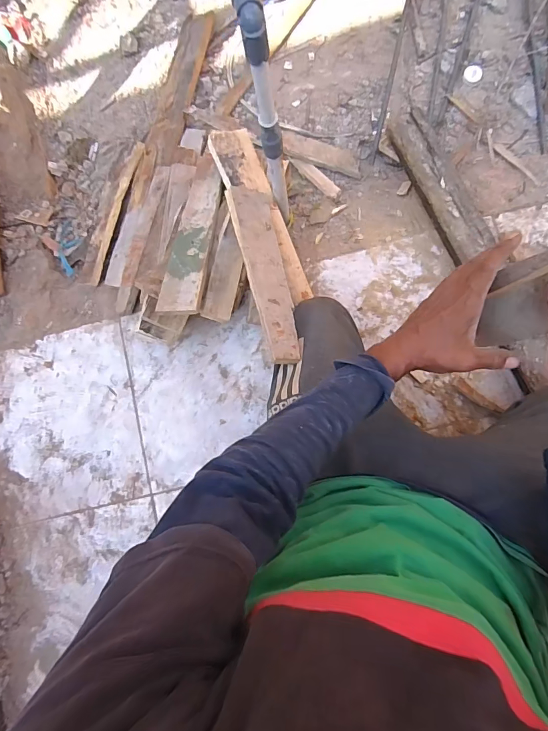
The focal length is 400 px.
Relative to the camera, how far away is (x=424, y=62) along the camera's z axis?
0.917 metres

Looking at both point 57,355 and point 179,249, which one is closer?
point 179,249

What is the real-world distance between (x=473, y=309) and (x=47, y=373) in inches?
33.13

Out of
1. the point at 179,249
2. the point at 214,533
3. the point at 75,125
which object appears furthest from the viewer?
the point at 75,125

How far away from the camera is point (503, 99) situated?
0.881 metres

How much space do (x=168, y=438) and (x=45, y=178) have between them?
740 millimetres

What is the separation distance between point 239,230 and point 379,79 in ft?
1.907

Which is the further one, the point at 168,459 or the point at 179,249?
the point at 168,459

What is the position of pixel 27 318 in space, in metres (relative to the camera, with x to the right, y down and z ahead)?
(-0.547, -0.104, 0.880)

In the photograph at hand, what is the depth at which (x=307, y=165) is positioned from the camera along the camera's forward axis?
2.976 feet

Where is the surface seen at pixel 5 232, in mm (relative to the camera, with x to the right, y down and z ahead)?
(-631, -312, 932)

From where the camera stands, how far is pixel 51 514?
82.7 cm

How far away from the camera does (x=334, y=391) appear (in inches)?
15.74

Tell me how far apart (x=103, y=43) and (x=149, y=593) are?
130.1cm

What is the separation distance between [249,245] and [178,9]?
2.642 feet

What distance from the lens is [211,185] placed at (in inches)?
29.80

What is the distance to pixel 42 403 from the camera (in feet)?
2.810

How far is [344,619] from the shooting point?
0.850 ft

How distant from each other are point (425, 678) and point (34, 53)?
1.453m

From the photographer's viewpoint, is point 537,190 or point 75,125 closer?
point 537,190

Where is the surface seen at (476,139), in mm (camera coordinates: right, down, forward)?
(448, -498, 874)

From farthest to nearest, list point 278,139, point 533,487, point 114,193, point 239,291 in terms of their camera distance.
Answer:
point 114,193 > point 239,291 > point 278,139 > point 533,487

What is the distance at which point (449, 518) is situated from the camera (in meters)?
0.414
